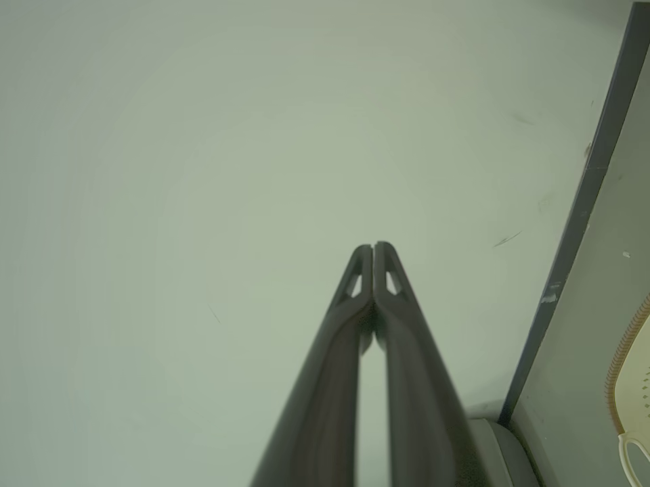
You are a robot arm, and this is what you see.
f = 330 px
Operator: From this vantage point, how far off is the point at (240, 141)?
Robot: 514 millimetres.
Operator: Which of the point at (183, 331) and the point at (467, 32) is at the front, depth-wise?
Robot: The point at (467, 32).
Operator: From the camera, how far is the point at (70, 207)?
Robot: 541 millimetres.
